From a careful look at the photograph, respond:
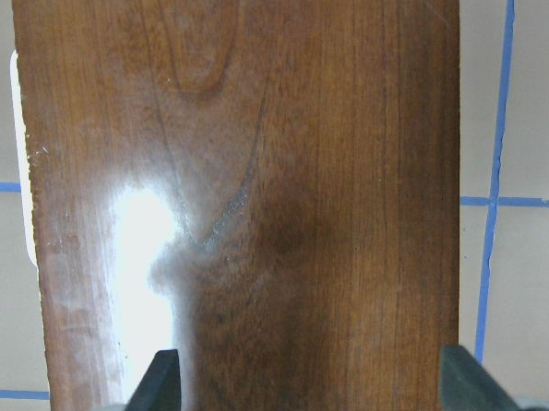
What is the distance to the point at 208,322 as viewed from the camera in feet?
0.877

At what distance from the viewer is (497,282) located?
489 mm

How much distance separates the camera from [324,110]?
256mm

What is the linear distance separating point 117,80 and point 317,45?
0.391 feet

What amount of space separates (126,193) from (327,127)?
0.415 feet

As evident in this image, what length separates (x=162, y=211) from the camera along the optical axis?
0.849 ft

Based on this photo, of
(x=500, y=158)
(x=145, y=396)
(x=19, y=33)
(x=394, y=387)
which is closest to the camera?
(x=145, y=396)

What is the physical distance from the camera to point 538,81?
0.464 meters

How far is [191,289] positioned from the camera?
0.265m

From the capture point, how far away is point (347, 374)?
274 mm

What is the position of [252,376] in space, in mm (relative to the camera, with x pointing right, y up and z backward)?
(-14, -109, -272)

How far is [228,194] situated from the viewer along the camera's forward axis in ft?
0.850

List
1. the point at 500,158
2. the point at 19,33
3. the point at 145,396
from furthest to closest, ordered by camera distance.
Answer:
the point at 500,158
the point at 19,33
the point at 145,396

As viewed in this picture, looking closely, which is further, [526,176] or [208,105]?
[526,176]

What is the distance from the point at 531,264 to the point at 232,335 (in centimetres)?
38.7

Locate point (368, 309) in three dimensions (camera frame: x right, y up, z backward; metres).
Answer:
(0.059, -0.065, -0.269)

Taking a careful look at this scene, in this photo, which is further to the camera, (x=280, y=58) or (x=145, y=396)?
(x=280, y=58)

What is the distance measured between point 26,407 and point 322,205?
0.459 meters

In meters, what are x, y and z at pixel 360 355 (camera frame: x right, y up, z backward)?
(0.054, -0.095, -0.272)

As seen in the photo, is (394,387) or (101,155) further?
(394,387)

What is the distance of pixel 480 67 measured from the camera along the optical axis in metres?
0.460

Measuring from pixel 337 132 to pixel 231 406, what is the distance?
18.6 centimetres
